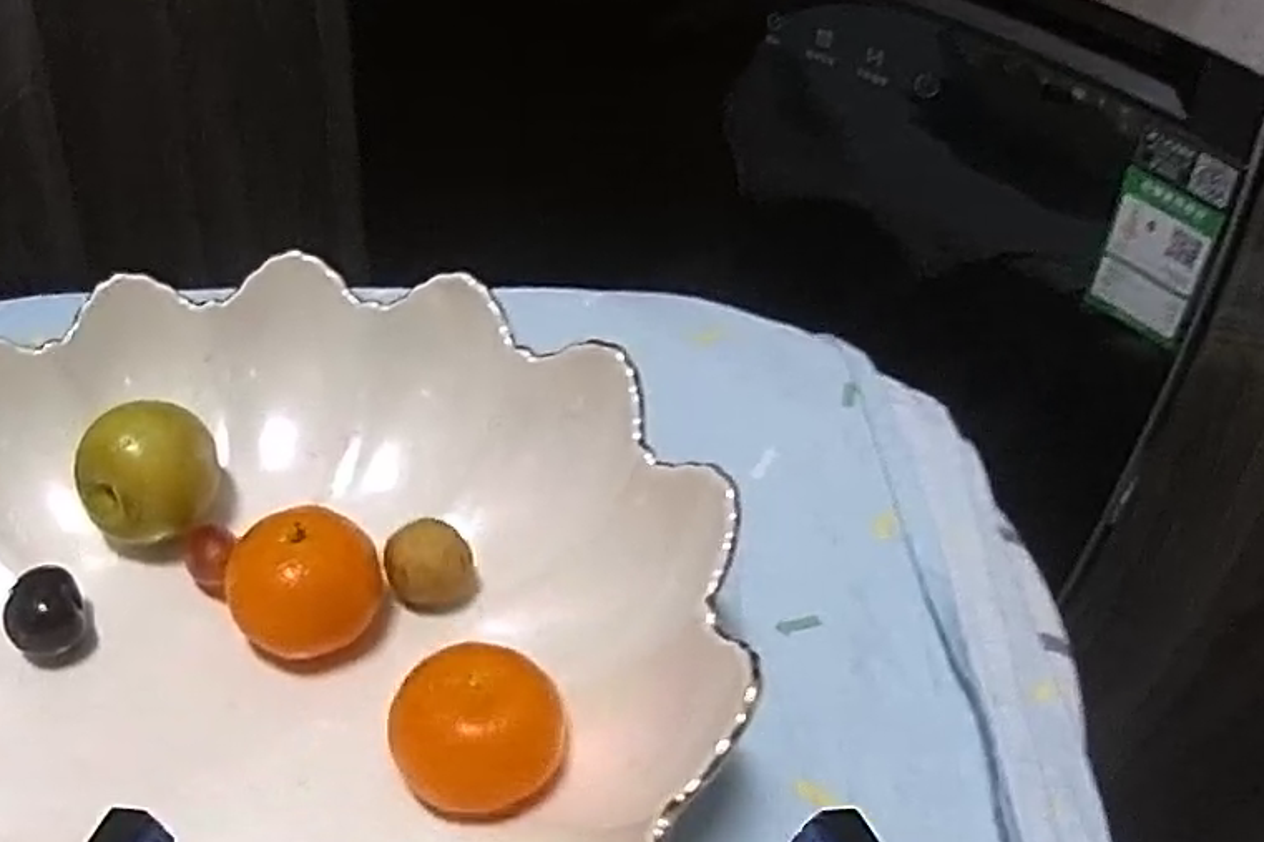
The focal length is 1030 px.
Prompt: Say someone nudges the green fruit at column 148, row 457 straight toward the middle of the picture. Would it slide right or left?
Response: right

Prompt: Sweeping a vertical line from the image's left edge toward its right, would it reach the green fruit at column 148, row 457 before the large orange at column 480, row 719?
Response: yes

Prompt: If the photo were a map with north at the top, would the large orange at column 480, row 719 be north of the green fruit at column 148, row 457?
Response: no

